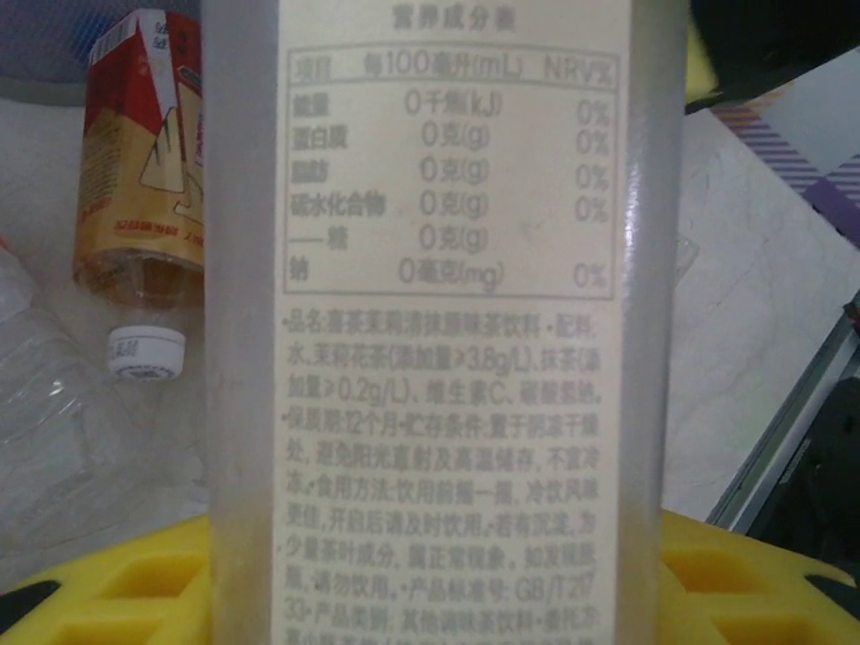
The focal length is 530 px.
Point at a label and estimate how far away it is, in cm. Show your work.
Pixel: (452, 133)
Endpoints: (280, 319), (620, 324)
Size in the image = sqrt((620 - 280)**2 + (324 - 319)**2) = 340 px
Physical size ~ 3.1 cm
Depth = focal length * physical size / size in the image = 530 * 3.1 / 340 = 4.8 cm
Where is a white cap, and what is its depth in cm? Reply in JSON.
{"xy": [148, 352], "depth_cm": 22.3}
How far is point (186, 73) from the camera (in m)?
0.257
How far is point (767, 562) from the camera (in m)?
0.064
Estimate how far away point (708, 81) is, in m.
0.110
